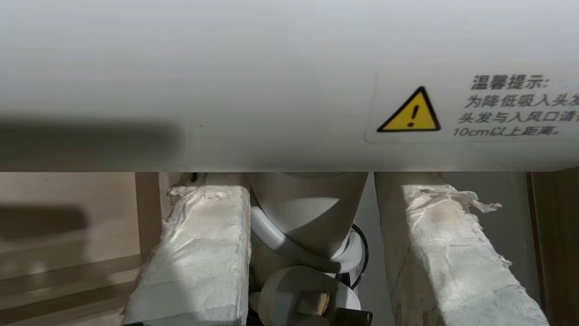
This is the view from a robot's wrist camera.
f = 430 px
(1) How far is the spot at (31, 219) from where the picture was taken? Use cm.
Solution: 68.6 centimetres.
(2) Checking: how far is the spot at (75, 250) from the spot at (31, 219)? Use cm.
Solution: 9.0 centimetres.
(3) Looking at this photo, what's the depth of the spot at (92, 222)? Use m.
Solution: 0.748 metres.
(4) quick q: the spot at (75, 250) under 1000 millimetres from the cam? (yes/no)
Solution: Yes.
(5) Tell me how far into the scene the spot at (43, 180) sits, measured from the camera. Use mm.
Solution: 699 millimetres.
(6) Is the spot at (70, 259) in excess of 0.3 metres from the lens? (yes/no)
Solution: Yes.
